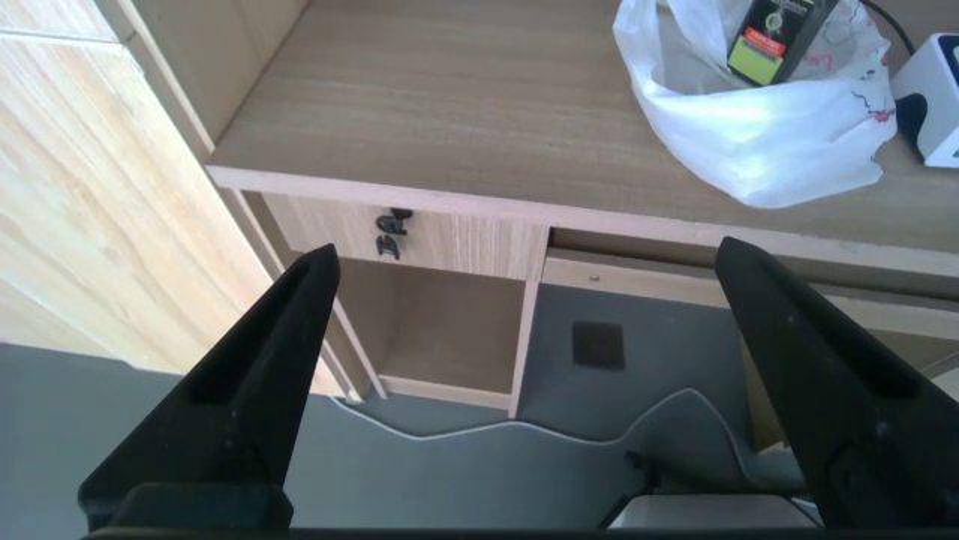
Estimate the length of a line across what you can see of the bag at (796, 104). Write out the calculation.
Actual size ≈ 21.4 cm
Opposite edges: (640, 104), (893, 104)
Size in pixels = 893 - 640 = 253 px
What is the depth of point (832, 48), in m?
0.511
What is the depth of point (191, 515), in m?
0.065
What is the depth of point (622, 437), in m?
1.021
